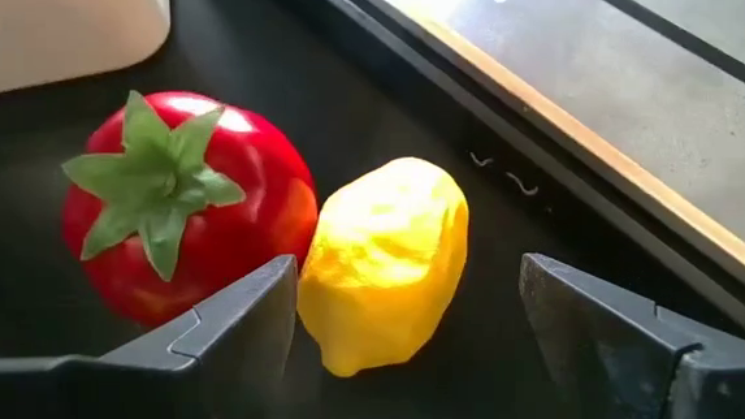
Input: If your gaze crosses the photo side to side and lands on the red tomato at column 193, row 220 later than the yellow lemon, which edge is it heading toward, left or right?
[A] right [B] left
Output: [B]
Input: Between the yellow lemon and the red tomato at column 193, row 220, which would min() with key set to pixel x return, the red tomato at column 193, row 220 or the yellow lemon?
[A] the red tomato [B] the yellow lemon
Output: [A]
